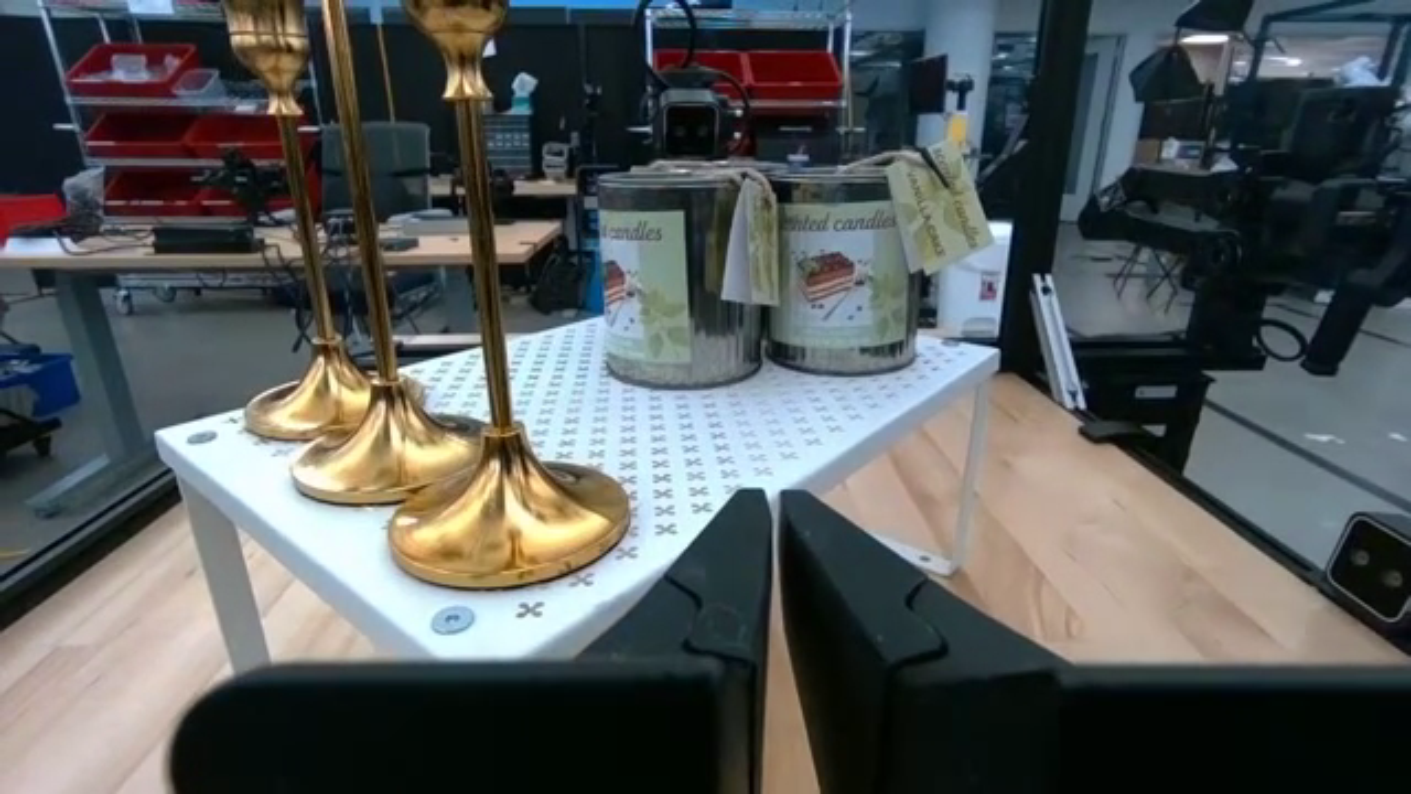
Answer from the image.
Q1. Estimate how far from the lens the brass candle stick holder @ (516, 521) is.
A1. 18.4 centimetres

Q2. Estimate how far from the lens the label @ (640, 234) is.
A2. 29.9 centimetres

